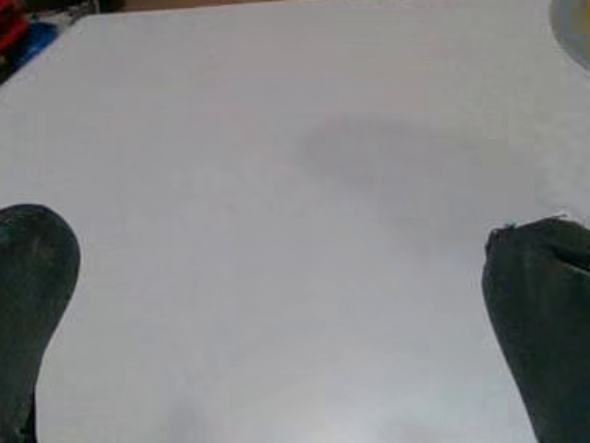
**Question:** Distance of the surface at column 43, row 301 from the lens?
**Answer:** Around 8.6cm

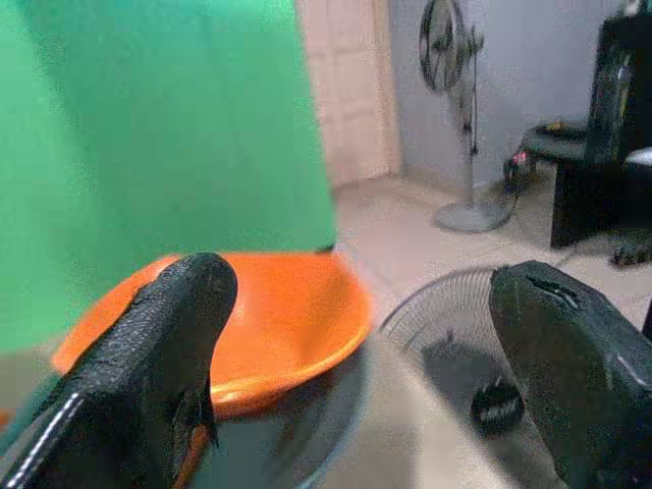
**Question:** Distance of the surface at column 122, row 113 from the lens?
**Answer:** Around 34.9cm

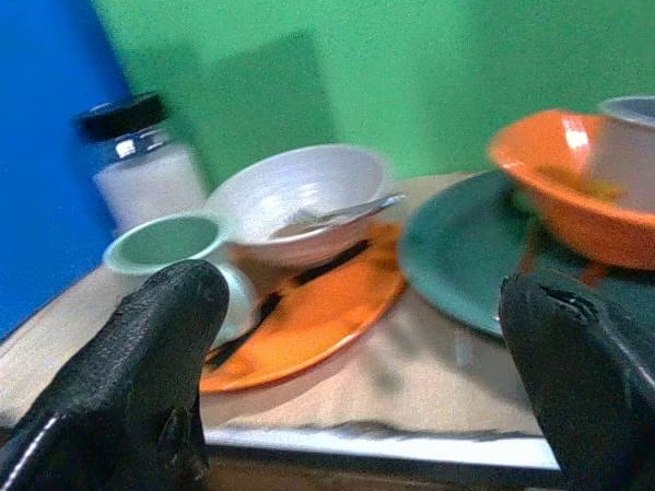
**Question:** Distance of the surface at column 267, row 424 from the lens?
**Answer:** Around 25.2cm

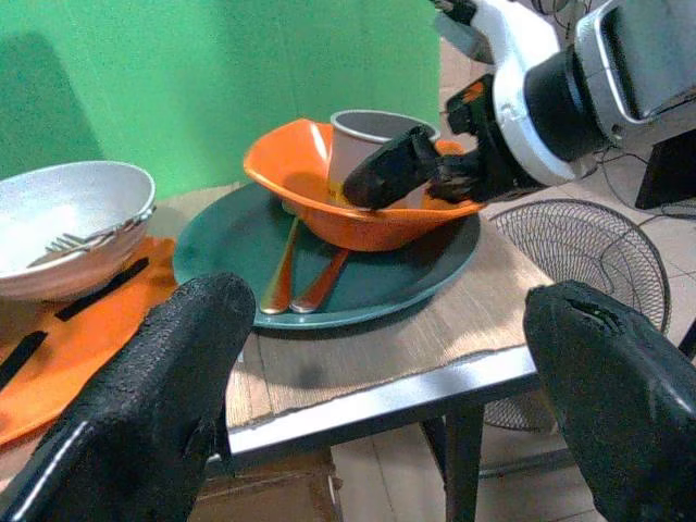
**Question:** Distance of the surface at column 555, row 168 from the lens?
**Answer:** Around 19.5cm

